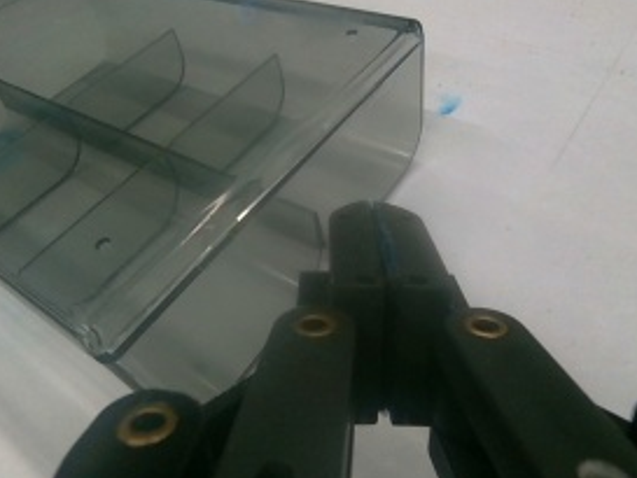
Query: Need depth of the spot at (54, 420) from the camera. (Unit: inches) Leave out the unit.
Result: 5.4
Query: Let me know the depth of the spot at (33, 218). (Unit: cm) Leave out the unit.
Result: 19.2
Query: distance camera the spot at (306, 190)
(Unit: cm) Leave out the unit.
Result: 13.2
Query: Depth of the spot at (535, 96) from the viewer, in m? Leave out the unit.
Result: 0.191
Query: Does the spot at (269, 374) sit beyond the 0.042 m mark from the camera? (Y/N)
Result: Y
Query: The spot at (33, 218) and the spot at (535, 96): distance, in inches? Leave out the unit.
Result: 7.7
